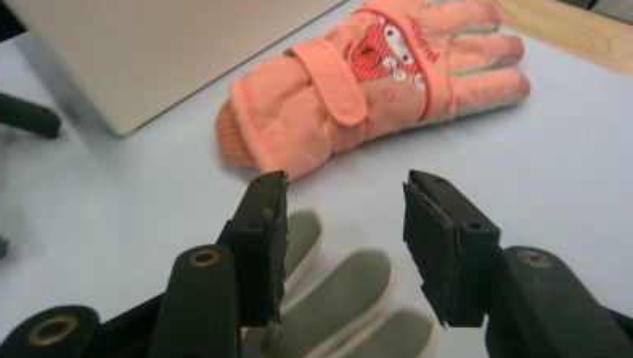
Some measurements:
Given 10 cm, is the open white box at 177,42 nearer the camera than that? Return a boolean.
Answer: false
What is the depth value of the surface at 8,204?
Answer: 22.3 cm
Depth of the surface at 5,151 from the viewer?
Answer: 24.8 cm
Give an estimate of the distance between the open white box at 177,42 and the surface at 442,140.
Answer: 18.5 cm
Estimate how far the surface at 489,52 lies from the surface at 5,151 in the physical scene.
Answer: 33.9 cm
